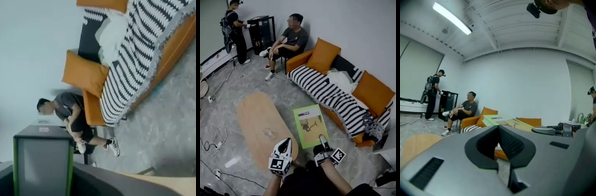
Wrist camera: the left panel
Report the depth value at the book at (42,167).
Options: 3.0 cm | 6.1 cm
6.1 cm
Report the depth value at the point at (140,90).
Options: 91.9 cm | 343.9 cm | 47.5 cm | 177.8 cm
91.9 cm
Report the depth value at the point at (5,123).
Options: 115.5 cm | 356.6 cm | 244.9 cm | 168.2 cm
244.9 cm
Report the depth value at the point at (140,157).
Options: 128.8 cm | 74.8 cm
128.8 cm
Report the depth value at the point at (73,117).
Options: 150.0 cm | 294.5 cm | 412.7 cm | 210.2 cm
150.0 cm
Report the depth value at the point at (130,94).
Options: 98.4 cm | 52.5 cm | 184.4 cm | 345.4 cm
98.4 cm
